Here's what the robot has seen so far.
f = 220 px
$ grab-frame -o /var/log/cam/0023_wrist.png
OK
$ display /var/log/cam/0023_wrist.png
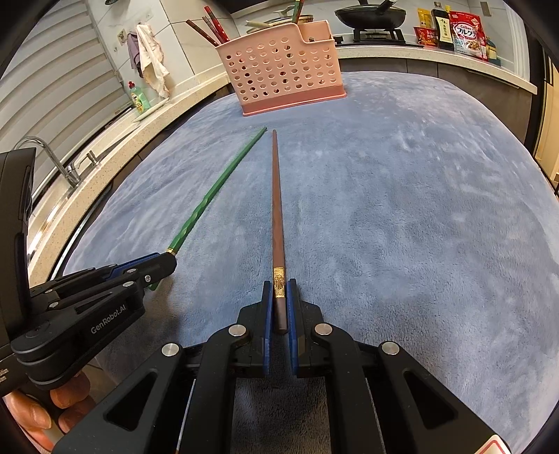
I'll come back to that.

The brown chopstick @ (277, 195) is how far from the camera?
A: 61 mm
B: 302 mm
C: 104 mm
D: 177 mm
D
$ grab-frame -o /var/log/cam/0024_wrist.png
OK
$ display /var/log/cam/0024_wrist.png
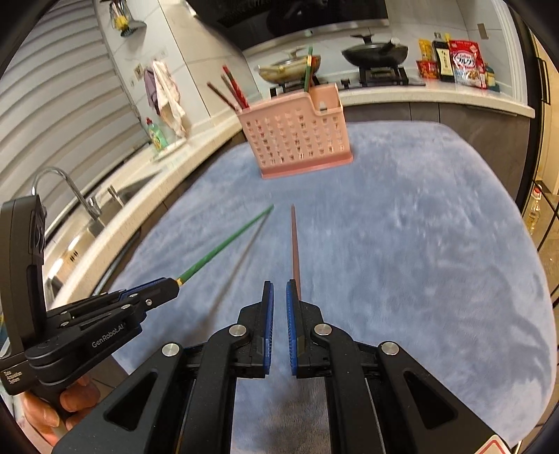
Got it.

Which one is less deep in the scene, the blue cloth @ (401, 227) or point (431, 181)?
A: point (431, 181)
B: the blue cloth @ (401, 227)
B
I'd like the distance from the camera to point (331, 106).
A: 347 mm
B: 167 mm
A
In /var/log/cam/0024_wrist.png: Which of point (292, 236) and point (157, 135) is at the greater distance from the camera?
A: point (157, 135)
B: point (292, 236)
A
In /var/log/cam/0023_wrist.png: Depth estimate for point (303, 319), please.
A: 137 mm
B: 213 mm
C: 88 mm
C
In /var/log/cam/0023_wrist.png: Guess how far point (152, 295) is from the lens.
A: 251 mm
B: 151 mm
B
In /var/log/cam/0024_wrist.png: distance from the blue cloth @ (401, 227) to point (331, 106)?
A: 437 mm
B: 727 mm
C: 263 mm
C
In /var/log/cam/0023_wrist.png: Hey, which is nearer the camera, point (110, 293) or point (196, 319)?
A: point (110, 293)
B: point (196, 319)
A
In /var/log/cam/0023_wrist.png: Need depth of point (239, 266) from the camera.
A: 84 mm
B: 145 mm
B
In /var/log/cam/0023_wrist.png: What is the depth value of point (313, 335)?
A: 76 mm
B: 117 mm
A
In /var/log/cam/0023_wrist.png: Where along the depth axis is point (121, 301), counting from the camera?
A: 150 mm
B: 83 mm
B
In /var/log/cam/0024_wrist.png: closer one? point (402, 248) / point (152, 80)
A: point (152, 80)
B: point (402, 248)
B
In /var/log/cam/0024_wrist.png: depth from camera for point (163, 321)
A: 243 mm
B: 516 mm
A
